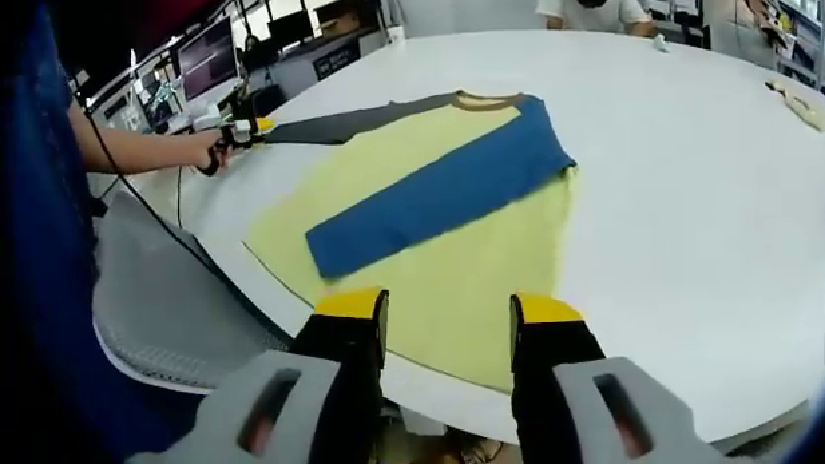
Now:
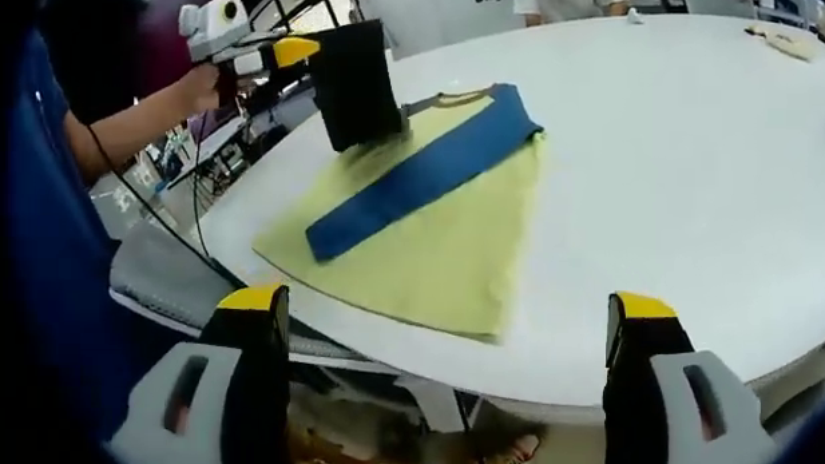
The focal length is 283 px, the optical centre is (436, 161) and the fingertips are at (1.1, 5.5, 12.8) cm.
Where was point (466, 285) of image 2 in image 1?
[492, 335]
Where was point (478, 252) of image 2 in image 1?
[505, 297]
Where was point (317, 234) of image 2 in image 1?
[320, 242]
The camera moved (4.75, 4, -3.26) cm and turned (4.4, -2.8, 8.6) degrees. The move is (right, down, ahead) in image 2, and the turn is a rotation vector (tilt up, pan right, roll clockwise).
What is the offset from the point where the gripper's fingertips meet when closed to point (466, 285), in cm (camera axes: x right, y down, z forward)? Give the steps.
Match in image 1: (492, 335)
Lens distortion: too large to triangulate
Depth by eye ≈ 19.9 cm
Right of the camera ≈ 2.2 cm
Down from the camera ≈ 9.4 cm
From the fingertips = (right, down, depth) - fingertips = (2.2, 9.4, 19.9) - (1.1, 5.5, 12.8) = (1.1, 3.9, 7.1) cm
Between the fingers? no
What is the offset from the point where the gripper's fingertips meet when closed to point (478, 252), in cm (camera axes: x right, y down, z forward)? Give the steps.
Match in image 1: (505, 297)
Lens distortion: too large to triangulate
Depth by eye ≈ 22.4 cm
Right of the camera ≈ 3.4 cm
Down from the camera ≈ 7.5 cm
From the fingertips = (right, down, depth) - fingertips = (3.4, 7.5, 22.4) - (1.1, 5.5, 12.8) = (2.3, 2.0, 9.6) cm
Between the fingers? no
